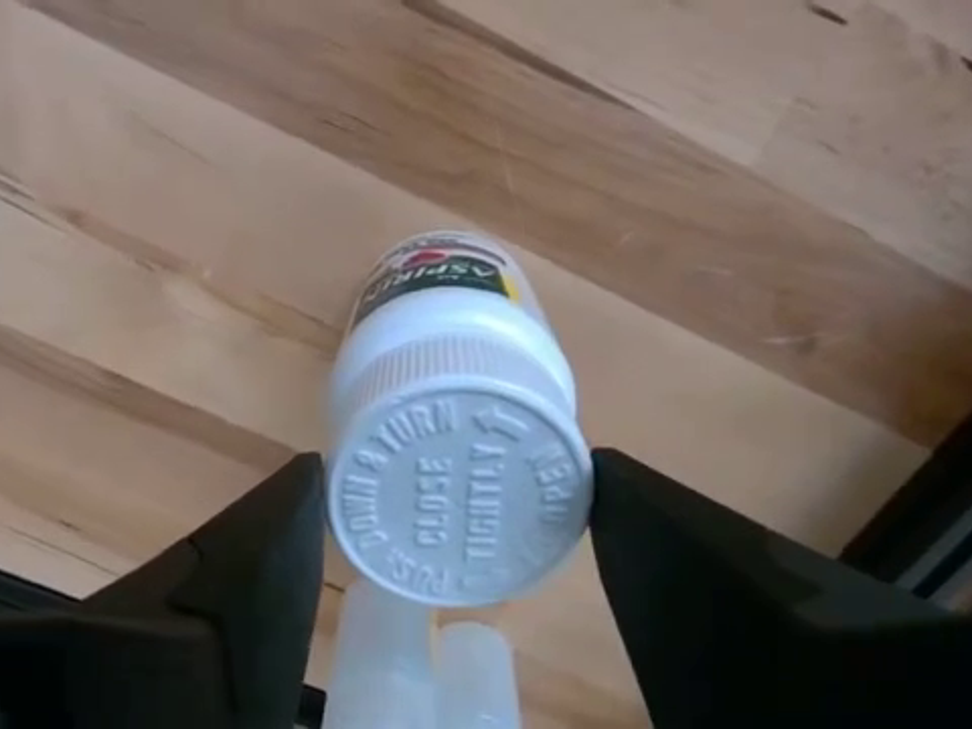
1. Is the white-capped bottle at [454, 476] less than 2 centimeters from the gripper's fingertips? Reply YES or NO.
YES
